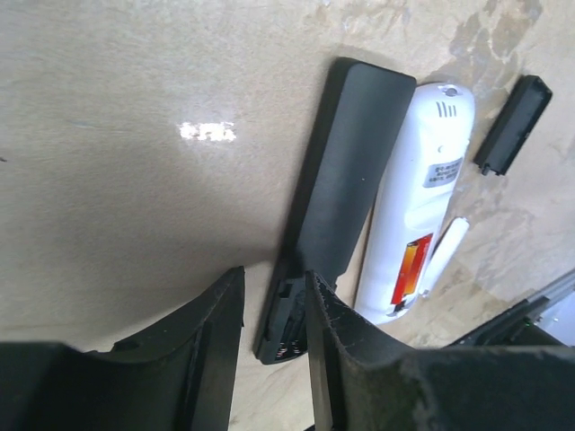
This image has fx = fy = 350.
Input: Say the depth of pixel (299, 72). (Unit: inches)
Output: Approx. 4.7 in
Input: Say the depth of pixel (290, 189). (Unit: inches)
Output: Approx. 5.6 in
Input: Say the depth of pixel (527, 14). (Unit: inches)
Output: Approx. 6.8 in
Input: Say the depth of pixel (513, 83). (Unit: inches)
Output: Approx. 7.8 in
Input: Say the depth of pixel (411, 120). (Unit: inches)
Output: Approx. 5.8 in
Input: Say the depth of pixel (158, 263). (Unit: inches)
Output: Approx. 4.9 in
